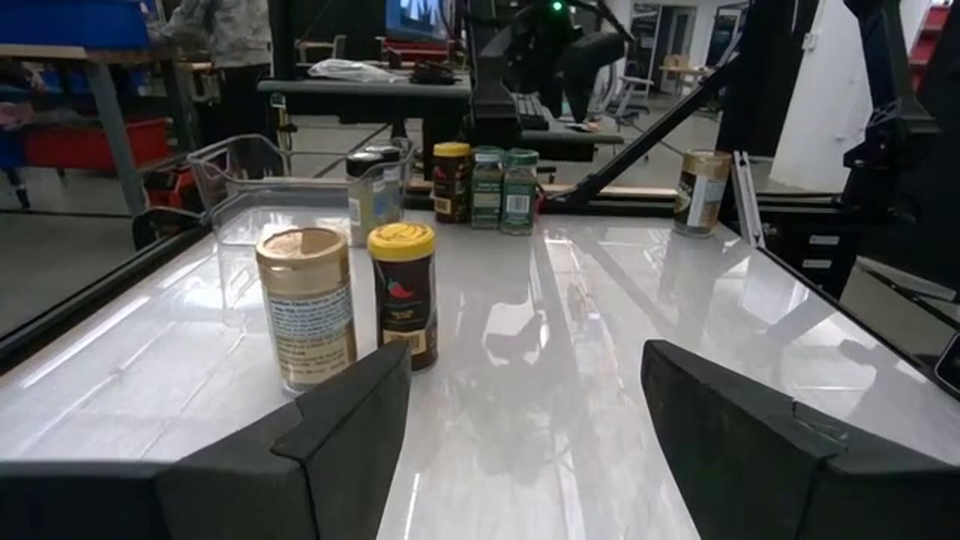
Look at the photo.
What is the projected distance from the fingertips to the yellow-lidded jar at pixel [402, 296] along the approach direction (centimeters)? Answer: 22.6 cm
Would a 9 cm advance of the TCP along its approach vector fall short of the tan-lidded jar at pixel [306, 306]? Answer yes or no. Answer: yes
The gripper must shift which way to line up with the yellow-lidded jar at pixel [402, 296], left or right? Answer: left
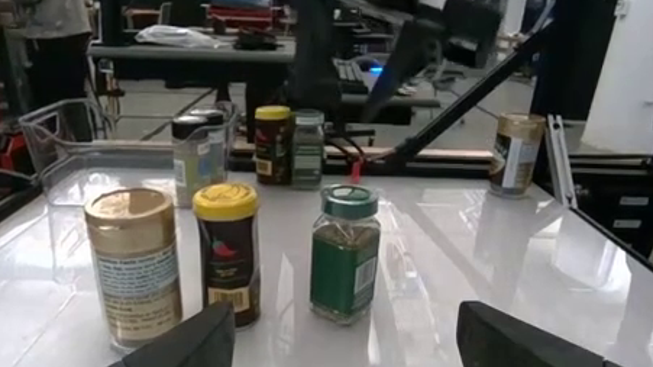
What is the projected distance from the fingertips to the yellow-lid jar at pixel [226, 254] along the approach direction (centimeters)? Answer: 22.7 cm
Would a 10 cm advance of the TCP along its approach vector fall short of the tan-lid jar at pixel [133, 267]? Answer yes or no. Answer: yes
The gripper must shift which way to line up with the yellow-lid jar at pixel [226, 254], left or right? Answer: left
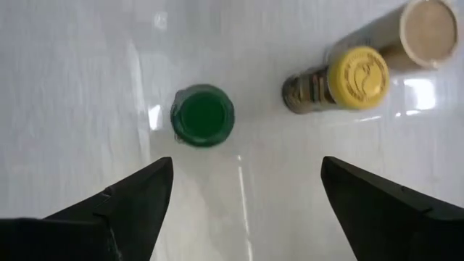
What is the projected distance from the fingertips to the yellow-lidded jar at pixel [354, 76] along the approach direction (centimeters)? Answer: 8.4 cm
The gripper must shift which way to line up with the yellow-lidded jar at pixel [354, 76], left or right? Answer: right
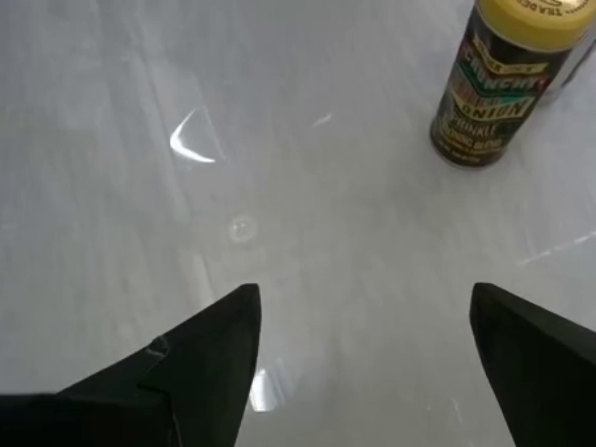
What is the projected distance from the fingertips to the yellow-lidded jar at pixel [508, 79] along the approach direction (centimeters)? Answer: 11.0 cm
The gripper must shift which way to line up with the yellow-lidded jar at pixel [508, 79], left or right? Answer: right
